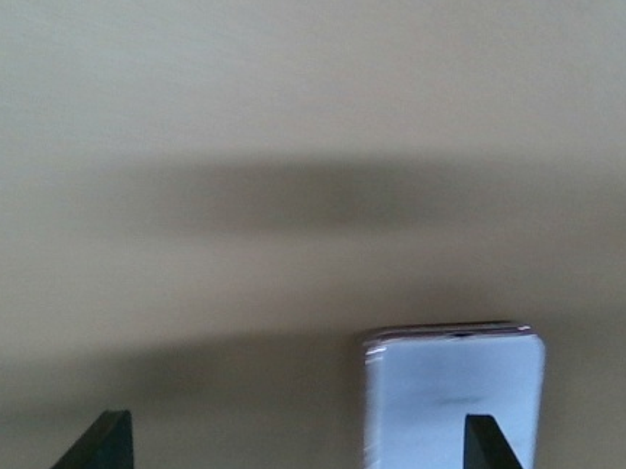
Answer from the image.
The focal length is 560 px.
The camera sees point (x=397, y=207) at a depth of 229 mm.
From where the picture was taken, point (x=562, y=323) is about 252 mm away.
The distance of point (x=145, y=377) from point (x=397, y=207) is about 125 mm.
The distance between the lens and point (x=249, y=466) is 251 mm.
The distance from the camera to point (x=584, y=339) is 255 mm.
From the viewpoint of this photo, point (x=265, y=419) is 246 mm away.
